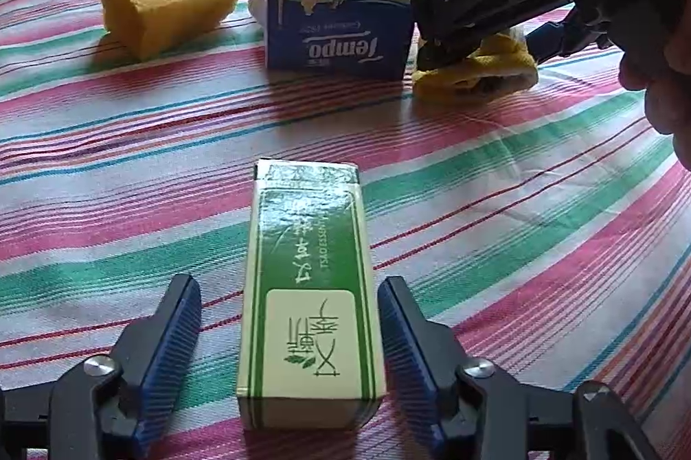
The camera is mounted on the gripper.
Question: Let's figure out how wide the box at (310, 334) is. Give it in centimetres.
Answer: about 3.1 cm

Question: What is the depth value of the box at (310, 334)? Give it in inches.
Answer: about 3.4 in

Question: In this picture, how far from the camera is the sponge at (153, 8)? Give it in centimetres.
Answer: about 20.1 cm

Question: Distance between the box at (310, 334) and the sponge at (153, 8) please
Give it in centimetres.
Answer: about 18.2 cm

